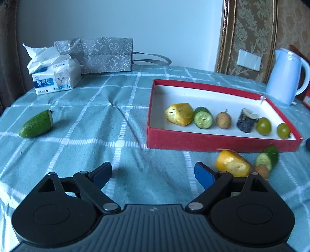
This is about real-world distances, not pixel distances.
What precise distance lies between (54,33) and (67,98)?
647mm

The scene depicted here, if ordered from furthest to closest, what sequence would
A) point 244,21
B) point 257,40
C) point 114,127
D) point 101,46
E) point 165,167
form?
1. point 257,40
2. point 244,21
3. point 101,46
4. point 114,127
5. point 165,167

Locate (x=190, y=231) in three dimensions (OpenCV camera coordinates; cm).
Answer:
(1.4, 3.9, 4.4)

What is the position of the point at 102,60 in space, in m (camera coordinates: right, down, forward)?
(-0.170, -0.227, 0.421)

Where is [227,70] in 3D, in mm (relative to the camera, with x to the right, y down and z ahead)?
(397, -314, 664)

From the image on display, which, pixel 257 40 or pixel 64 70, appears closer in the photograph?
pixel 64 70

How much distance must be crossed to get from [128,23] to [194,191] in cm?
74.7

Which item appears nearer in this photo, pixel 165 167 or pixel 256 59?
pixel 165 167

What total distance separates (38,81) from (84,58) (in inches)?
6.93

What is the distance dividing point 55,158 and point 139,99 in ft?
0.68

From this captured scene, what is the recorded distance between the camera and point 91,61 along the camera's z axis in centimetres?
41.3

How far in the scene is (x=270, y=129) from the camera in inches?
8.46

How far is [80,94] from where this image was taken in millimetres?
315

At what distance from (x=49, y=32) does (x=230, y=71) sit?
1.07 metres

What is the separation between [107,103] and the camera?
0.920 ft

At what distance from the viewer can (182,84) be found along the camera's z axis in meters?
0.32

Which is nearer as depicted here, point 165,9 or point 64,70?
point 64,70

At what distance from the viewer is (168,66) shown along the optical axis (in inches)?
22.11

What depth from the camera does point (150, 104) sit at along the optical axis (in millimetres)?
224

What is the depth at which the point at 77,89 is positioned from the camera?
339 mm

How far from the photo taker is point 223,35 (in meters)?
0.54

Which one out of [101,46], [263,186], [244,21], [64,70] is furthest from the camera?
[244,21]

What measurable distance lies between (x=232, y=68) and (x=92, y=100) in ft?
2.36
